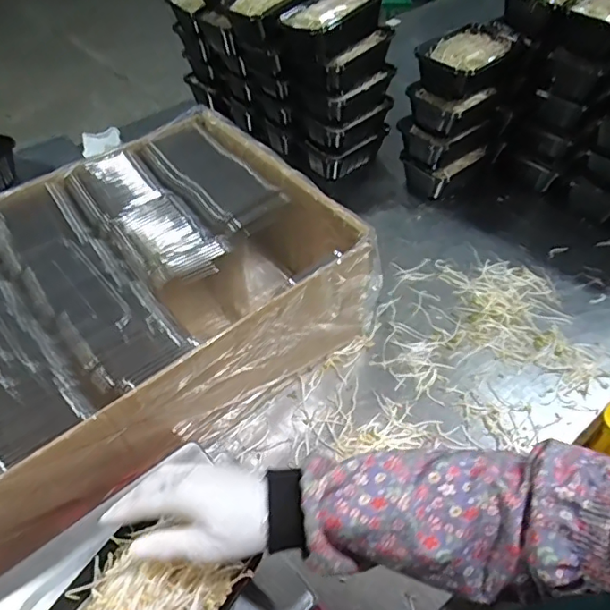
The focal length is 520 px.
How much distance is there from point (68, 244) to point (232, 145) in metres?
0.300

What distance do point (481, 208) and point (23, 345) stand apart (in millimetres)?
826

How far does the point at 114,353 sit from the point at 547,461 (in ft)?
1.565

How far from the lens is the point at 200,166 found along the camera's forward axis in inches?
31.78

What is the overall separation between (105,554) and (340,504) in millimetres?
229

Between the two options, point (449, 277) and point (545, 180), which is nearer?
point (449, 277)

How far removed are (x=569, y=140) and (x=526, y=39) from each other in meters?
0.194

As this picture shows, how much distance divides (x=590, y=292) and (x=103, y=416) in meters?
0.787

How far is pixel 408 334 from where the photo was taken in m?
0.817

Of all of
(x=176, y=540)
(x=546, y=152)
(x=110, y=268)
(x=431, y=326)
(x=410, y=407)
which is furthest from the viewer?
(x=546, y=152)

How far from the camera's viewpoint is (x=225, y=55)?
1034 mm

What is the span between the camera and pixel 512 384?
0.762 metres

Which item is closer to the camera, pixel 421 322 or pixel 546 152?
pixel 421 322

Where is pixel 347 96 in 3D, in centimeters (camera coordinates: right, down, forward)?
(7.6, -37.6, 92.9)

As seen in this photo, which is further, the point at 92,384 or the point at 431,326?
the point at 431,326

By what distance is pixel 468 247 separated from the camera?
3.063 feet

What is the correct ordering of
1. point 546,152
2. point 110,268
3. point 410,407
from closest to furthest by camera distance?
point 110,268
point 410,407
point 546,152

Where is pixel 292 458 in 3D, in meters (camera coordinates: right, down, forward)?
(-0.017, 0.203, 0.685)

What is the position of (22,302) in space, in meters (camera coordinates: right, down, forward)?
(-0.343, -0.003, 0.628)

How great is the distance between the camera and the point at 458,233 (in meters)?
0.959

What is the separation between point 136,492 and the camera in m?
0.420

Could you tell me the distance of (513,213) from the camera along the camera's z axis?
100.8 centimetres

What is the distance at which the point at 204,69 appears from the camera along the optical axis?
3.772 feet
